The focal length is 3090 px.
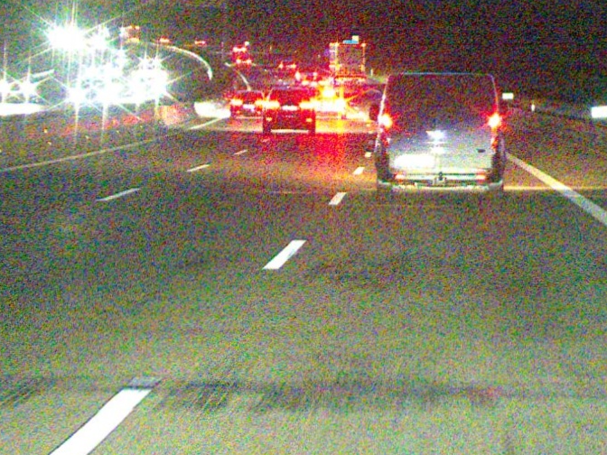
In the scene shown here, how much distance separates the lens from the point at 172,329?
2070 centimetres

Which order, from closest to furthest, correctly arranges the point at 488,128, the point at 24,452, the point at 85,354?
the point at 24,452 < the point at 85,354 < the point at 488,128

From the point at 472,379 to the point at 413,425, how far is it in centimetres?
250

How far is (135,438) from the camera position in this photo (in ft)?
47.0

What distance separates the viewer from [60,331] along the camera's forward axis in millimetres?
20463

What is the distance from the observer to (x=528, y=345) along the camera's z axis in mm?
19794

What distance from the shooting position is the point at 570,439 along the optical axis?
47.3 ft

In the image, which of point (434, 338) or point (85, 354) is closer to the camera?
point (85, 354)

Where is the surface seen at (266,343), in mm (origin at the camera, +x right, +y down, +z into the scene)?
(-232, 732, 19706)

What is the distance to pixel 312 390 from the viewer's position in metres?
16.6

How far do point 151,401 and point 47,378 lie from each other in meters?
1.55

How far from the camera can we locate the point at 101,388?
16.4m

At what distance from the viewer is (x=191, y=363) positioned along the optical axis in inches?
710

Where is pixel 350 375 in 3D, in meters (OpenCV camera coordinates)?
(0.26, 0.83, 17.51)

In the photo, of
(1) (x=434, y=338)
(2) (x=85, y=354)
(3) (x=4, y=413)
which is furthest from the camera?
(1) (x=434, y=338)

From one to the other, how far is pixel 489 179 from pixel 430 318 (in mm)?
22721

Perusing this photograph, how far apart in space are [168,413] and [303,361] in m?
2.97

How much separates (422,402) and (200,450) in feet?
7.59

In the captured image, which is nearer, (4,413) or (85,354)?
(4,413)

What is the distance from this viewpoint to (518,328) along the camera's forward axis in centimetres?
2128

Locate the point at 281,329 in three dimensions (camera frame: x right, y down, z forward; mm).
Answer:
(-151, 684, 21011)

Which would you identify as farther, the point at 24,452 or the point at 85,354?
the point at 85,354

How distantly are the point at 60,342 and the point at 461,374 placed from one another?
301 centimetres
